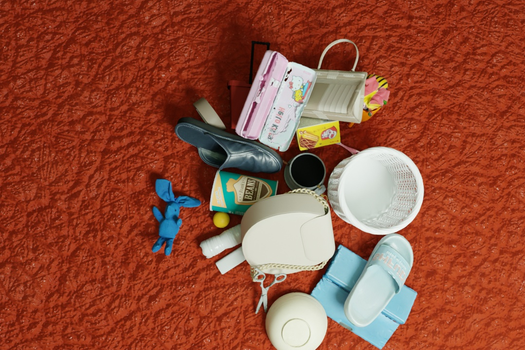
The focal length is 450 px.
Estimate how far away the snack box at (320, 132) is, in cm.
110.2
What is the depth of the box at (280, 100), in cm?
99.9
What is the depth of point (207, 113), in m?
1.064
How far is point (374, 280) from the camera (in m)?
1.016
